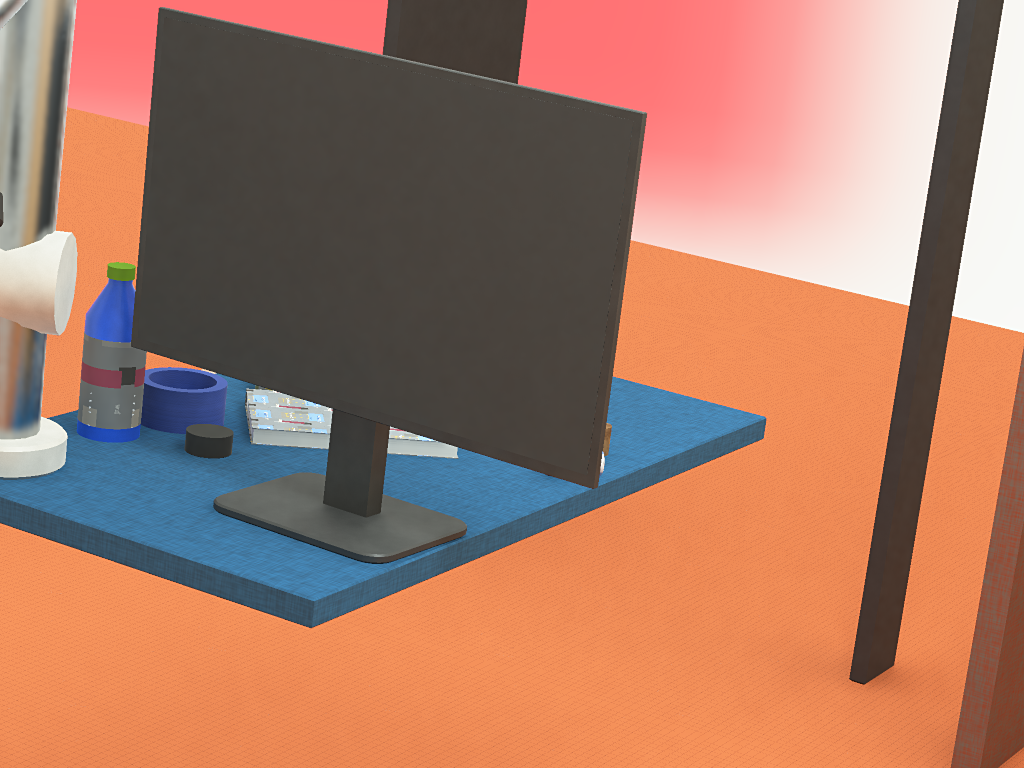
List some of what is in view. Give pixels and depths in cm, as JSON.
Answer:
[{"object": "monitor", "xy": [384, 262], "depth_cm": 258.1}]

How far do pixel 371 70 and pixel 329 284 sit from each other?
22.1cm

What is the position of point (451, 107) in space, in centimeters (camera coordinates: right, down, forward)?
(-5.8, -26.3, 250.8)

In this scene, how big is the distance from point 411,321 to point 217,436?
13.75 inches

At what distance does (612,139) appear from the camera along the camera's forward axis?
241.4cm

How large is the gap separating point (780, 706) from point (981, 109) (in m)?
1.040

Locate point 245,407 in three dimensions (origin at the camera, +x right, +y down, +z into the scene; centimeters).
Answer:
(-30.6, 2.7, 302.0)

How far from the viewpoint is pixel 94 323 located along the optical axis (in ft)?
9.202

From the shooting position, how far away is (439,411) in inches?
101.24

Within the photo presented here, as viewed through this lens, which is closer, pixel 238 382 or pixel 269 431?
pixel 269 431

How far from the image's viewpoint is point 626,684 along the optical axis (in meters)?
4.381

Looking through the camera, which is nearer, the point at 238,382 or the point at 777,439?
the point at 238,382

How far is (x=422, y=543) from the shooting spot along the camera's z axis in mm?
2602

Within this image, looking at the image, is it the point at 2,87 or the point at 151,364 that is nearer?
the point at 2,87

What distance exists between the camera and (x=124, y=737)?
12.897 ft

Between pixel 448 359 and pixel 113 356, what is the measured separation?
1.449 feet

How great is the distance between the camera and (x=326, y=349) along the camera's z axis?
2638 millimetres

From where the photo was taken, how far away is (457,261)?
99.69 inches
